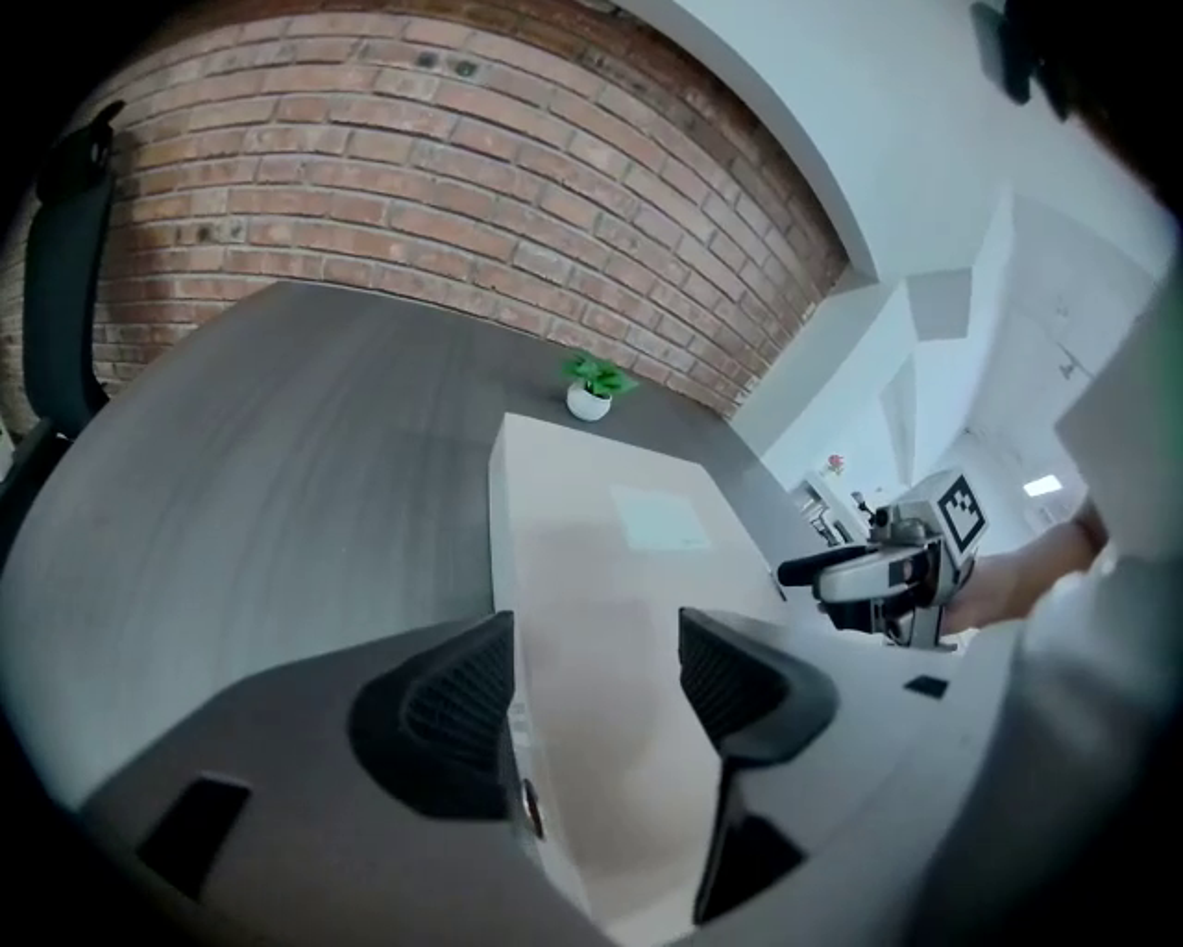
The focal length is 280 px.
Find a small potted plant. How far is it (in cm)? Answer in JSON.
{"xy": [597, 380], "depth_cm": 34.9}
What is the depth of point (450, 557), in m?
0.17
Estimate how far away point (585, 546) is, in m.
0.16
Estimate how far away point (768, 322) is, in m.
0.69
